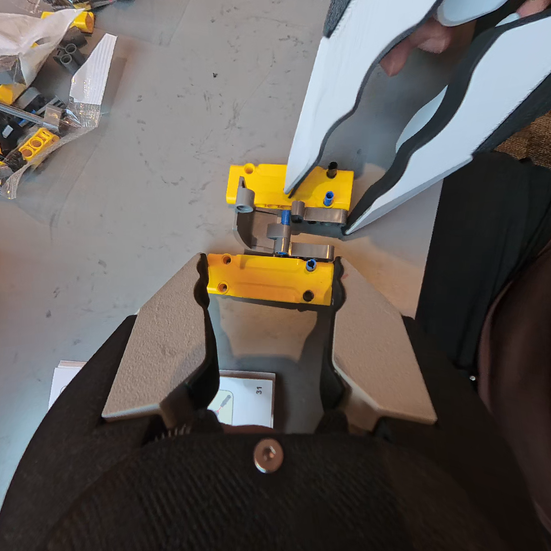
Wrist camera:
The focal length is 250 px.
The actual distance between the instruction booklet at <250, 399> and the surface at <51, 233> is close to 0.159 m.
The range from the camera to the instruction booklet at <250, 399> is 0.138 m.
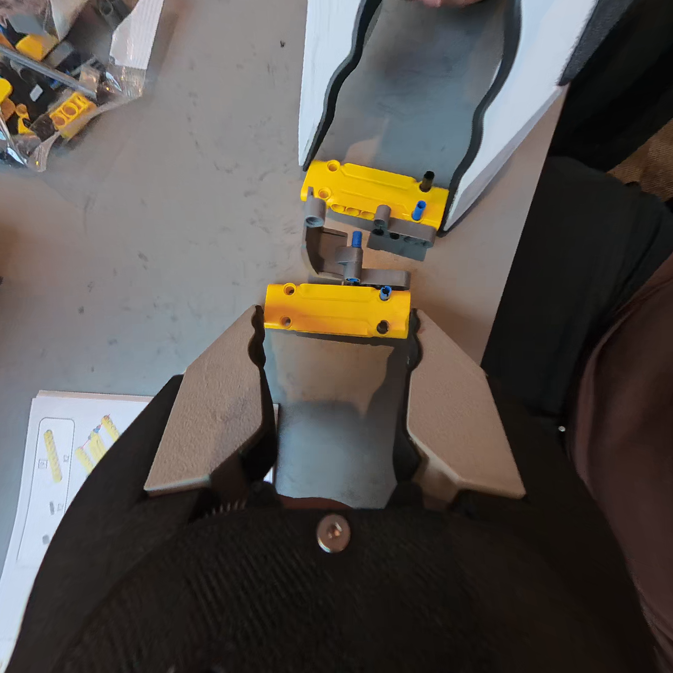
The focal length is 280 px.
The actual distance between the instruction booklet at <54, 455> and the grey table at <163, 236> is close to 0.127 m.
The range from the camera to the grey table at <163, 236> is 0.155 m.
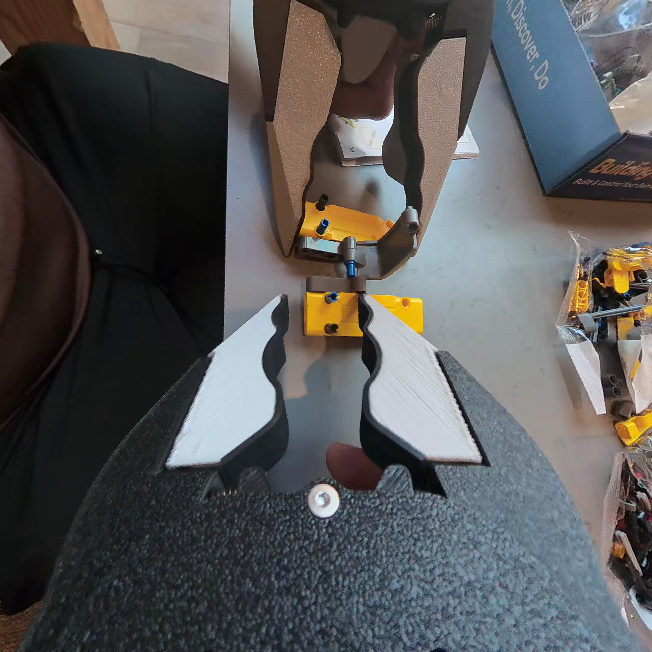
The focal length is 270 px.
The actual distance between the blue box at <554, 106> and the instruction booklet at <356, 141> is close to 0.170 m.
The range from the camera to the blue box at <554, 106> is 0.223 m.
